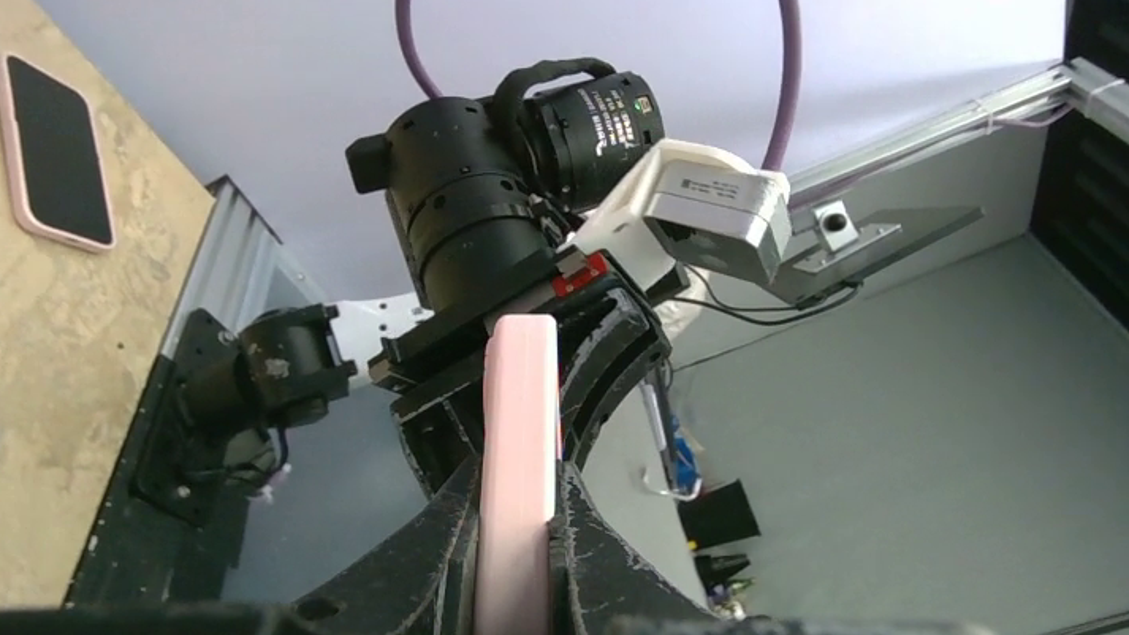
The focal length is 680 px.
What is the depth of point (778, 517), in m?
2.827
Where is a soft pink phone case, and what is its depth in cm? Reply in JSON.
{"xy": [502, 567], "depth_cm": 9.5}
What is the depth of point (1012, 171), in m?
2.867
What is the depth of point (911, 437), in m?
2.820
